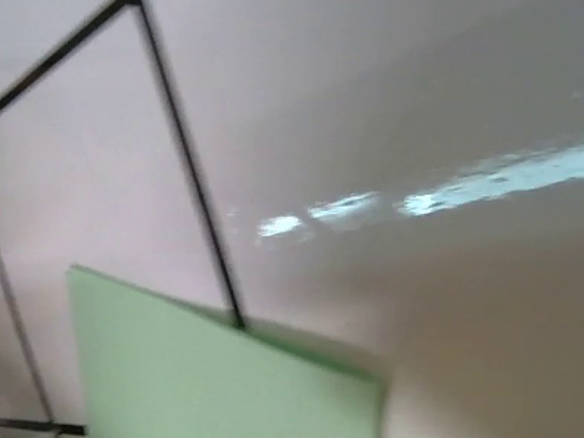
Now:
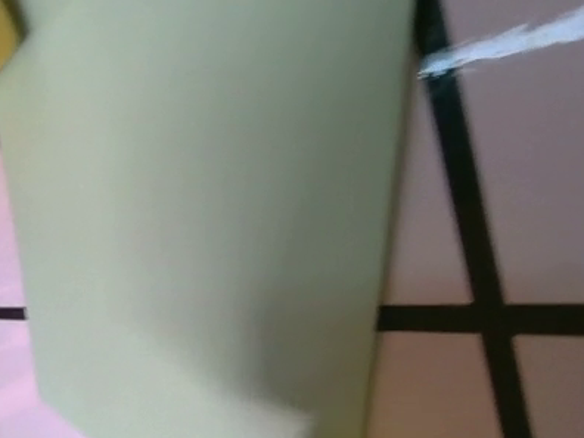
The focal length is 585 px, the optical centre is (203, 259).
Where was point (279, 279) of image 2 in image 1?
out of view
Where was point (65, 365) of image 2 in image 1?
out of view
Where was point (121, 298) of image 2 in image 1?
out of view
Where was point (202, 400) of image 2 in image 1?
out of view
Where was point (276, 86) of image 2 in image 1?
out of view
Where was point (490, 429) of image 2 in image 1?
out of view
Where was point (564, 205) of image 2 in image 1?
out of view
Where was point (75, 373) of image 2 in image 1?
out of view
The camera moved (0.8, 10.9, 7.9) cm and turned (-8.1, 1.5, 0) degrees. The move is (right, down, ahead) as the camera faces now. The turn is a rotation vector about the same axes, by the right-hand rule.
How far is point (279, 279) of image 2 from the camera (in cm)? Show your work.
Same point in image 1: out of view, so can't triangulate
Depth by eye ≈ 9.1 cm
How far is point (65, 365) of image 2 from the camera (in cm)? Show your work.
Same point in image 1: out of view, so can't triangulate
Depth by eye ≈ 15.1 cm
